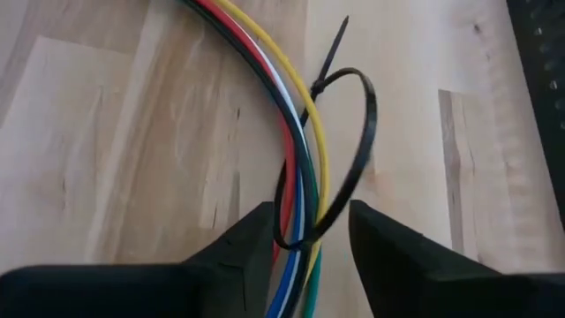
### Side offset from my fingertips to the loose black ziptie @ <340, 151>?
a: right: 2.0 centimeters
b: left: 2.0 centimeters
a

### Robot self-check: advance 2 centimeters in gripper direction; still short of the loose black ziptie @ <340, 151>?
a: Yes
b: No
a

